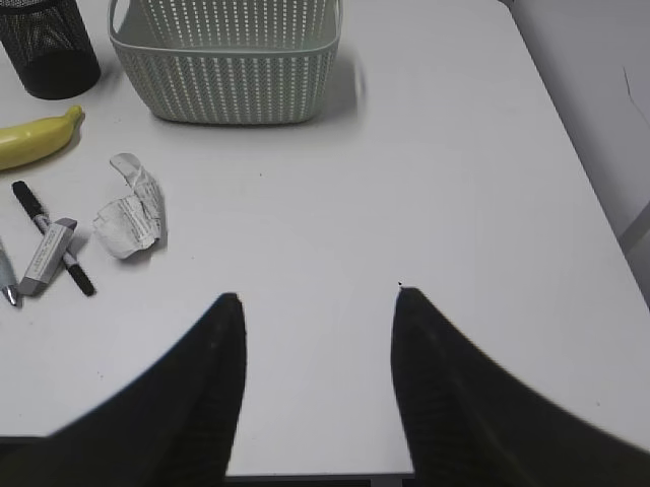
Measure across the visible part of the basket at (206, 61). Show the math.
Real size ≈ 18.3 cm
Edge pixels: (121, 62), (333, 62)
Size in the image = 333 − 121 = 212 px
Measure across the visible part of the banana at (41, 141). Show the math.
Real size ≈ 3.2 cm
Edge pixels: (35, 121), (46, 156)
Size in the image = √((46 − 35)² + (156 − 121)²) = 37 px
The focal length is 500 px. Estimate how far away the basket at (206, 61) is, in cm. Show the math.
Depth = focal length × real size / size in the image = 500 × 18.3 / 212 = 43.2 cm
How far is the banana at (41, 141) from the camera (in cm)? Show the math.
Depth = focal length × real size / size in the image = 500 × 3.2 / 37 = 43.2 cm
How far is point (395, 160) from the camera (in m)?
0.464
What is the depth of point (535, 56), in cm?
58.5
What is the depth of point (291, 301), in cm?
37.0
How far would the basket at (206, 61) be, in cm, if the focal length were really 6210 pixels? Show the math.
Depth = focal length × real size / size in the image = 6210 × 18.3 / 212 = 536.1 cm
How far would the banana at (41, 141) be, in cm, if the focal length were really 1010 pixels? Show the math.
Depth = focal length × real size / size in the image = 1010 × 3.2 / 37 = 87.4 cm
